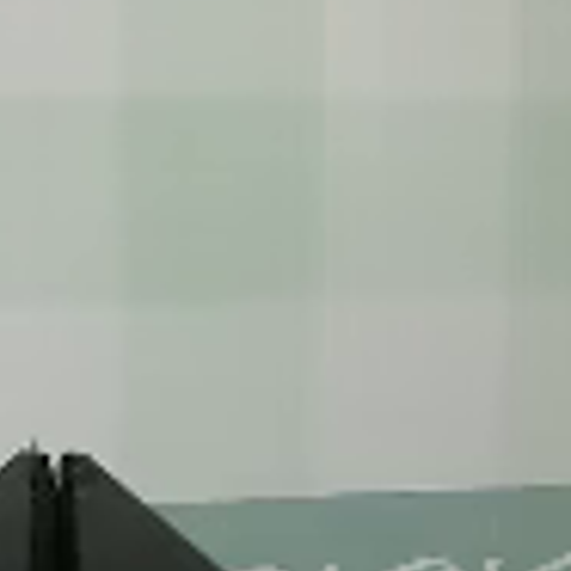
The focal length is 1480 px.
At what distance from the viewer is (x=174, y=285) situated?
11.12 inches

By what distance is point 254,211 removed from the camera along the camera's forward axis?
286mm

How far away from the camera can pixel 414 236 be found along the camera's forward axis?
0.973 ft

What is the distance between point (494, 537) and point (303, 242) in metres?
0.074

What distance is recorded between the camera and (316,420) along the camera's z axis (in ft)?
0.966

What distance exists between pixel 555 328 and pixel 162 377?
82 mm

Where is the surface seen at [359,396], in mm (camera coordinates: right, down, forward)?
(14, 22, 297)

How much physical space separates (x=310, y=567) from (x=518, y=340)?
62 mm

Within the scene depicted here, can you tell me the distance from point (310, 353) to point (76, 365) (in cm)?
4.6

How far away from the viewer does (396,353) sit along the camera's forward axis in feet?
0.978

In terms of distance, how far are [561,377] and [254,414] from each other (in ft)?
0.213

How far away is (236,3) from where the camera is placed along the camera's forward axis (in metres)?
0.280

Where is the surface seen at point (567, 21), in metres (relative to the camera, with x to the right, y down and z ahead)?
(0.055, -0.052, 0.301)

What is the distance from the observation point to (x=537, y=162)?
0.994 feet

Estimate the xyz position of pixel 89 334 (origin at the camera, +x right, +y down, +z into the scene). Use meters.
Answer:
(-0.037, 0.009, 0.278)

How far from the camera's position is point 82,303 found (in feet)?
0.909

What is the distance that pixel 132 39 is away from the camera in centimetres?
27.5
